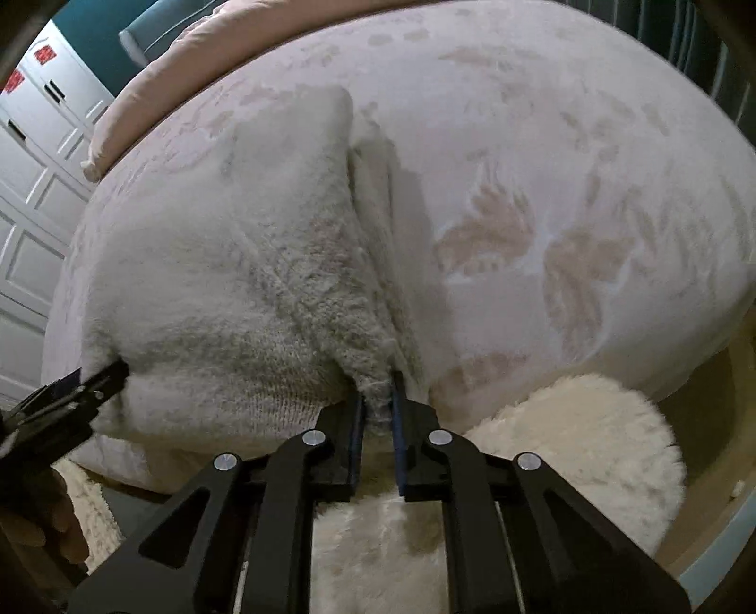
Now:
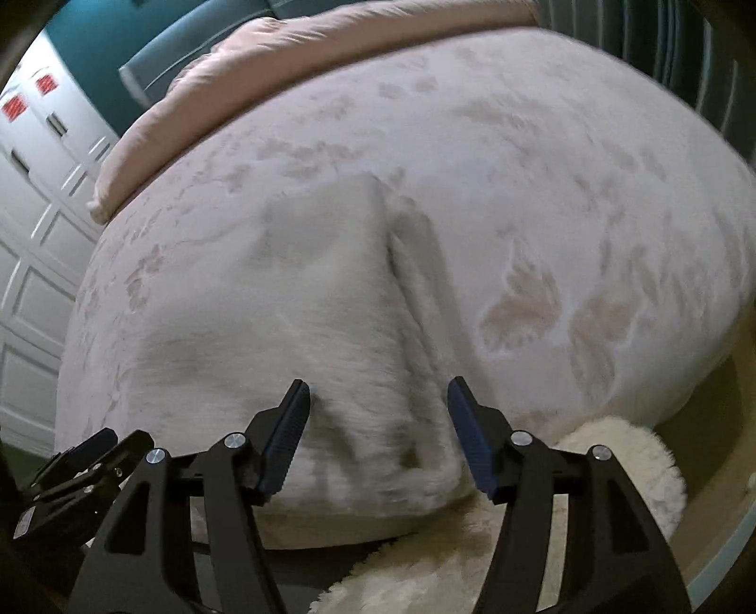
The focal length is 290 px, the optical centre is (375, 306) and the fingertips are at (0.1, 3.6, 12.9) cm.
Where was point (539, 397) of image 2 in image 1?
[503, 336]
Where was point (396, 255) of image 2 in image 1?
[354, 169]
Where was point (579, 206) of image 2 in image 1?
[565, 140]
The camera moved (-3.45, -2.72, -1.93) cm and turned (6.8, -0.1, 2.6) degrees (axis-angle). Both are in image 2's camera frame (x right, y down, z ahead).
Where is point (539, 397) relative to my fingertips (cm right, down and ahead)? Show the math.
Same point in image 1: (503, 336)
Lens distortion: too large to triangulate
Depth: about 14.3 cm
Right of the camera: about 9.5 cm
Down from the camera: about 5.3 cm
From the fingertips = (right, down, depth) - fingertips = (9.5, 5.3, 14.3) - (0.1, 3.6, 12.9) = (9.4, 1.7, 1.4) cm
If I closed now, would that point be between the fingertips? no
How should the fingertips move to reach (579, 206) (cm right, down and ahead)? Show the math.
Same point in image 1: (565, 140)
Lens distortion: too large to triangulate
Depth: about 19.0 cm
Right of the camera: about 17.3 cm
Down from the camera: about -8.6 cm
From the fingertips = (right, down, depth) - fingertips = (17.3, -8.6, 19.0) - (0.1, 3.6, 12.9) = (17.2, -12.2, 6.1) cm
If I closed now, would that point be between the fingertips? no
